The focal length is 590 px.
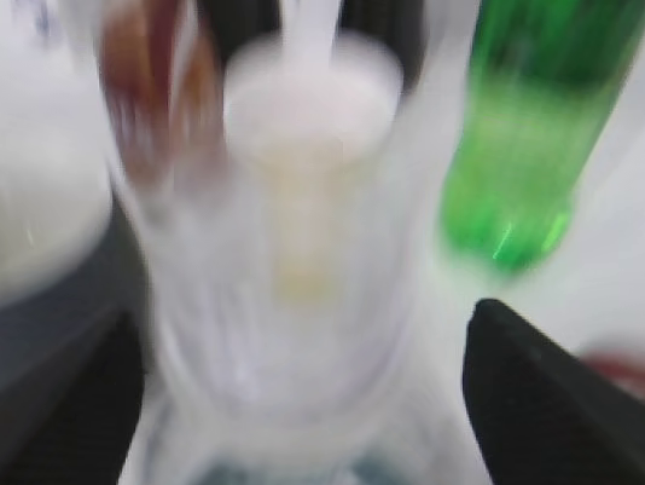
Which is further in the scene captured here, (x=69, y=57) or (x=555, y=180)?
(x=69, y=57)

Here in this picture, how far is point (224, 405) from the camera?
26.0 cm

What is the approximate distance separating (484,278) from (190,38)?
0.629ft

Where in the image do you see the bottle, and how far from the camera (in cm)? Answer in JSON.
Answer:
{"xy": [286, 263], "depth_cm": 31.9}

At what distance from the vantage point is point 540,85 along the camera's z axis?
0.222 metres

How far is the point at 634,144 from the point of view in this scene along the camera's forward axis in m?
0.403

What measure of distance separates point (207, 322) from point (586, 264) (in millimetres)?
209

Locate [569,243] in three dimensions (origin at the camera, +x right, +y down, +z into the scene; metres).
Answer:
(0.142, 0.001, 0.345)

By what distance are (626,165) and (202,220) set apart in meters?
0.279

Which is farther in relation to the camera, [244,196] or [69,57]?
[69,57]

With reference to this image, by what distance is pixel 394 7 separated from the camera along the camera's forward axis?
1.193 feet

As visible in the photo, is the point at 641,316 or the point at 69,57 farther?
the point at 69,57

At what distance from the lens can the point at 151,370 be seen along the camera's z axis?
0.872 ft

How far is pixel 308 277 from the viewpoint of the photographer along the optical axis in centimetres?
31.3

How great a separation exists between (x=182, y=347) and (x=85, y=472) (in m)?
0.192

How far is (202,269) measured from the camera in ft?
1.034

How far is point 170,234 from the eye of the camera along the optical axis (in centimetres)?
33.3

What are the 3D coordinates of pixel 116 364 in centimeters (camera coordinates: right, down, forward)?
(-3.6, 2.1, 10.5)
